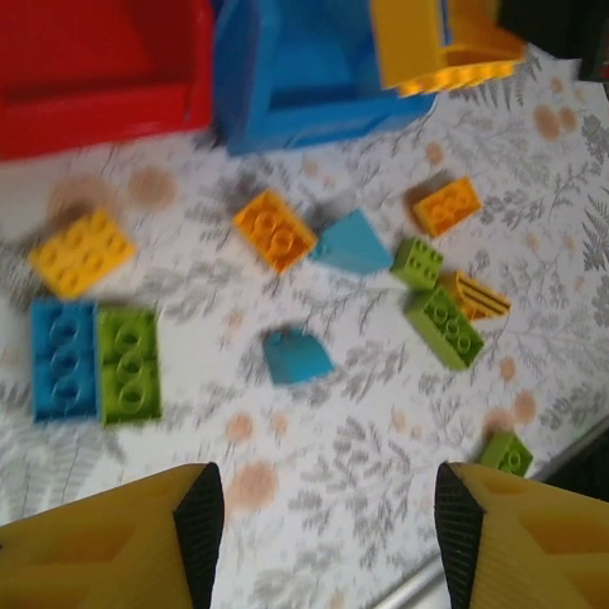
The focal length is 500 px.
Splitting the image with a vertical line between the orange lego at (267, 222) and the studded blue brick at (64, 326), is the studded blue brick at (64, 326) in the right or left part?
left
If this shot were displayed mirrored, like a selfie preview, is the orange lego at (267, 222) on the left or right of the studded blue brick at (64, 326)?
left
